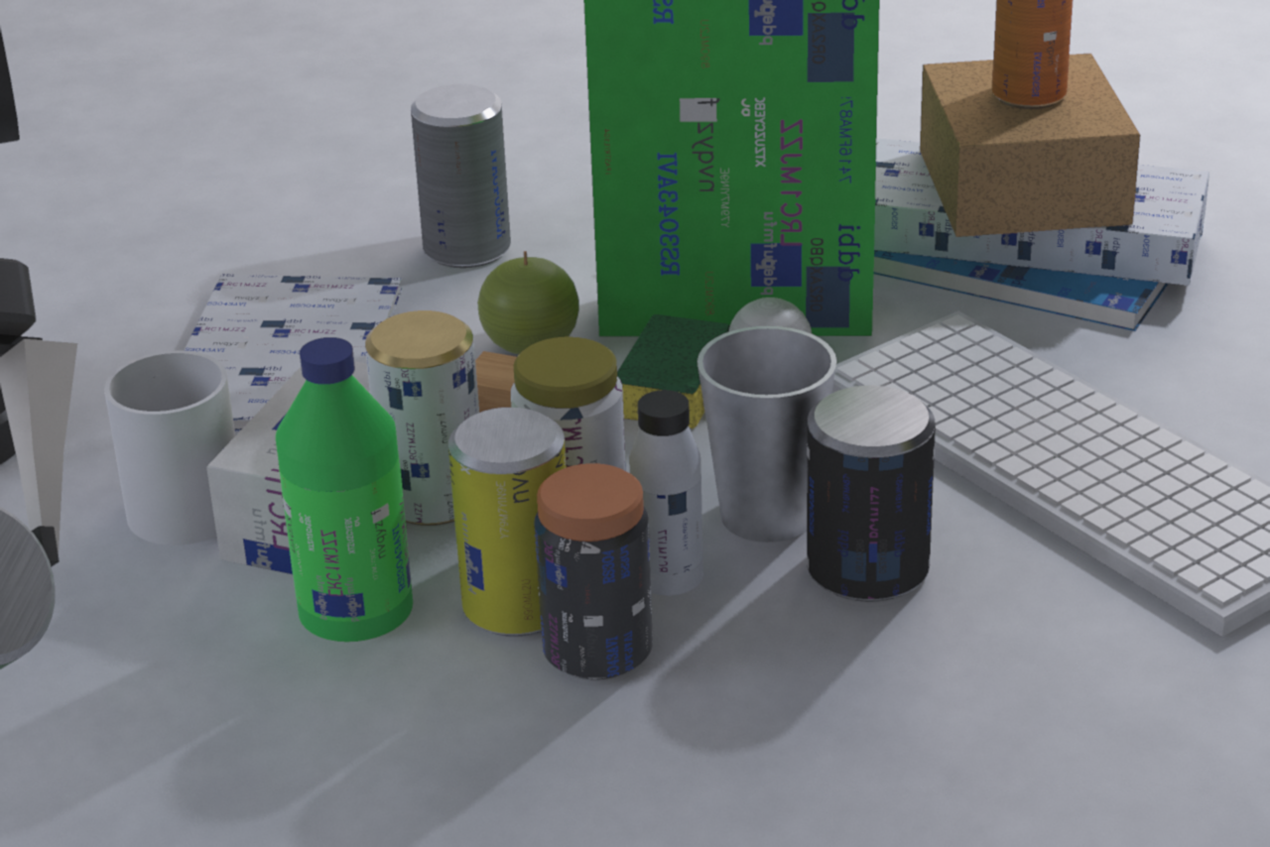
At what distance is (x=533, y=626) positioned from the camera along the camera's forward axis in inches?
56.50

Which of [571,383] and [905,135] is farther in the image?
[905,135]

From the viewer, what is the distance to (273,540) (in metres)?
1.49

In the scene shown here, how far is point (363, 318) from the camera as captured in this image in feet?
5.72

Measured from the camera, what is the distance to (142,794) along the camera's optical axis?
133.4 cm

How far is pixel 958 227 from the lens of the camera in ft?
5.65

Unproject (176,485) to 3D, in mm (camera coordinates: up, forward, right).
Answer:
(-38, 1508, -281)

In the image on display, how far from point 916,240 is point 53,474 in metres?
0.75

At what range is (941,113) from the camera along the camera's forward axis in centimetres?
174.6

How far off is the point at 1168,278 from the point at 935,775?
545mm

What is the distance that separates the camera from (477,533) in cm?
140.3

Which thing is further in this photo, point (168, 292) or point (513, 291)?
point (168, 292)

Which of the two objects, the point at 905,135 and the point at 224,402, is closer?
the point at 224,402

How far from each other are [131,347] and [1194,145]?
0.84 m

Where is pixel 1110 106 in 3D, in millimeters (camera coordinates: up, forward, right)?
(223, 1732, 334)

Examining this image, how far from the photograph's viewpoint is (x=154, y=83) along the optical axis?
2.12 meters

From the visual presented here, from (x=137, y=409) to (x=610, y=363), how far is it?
316mm
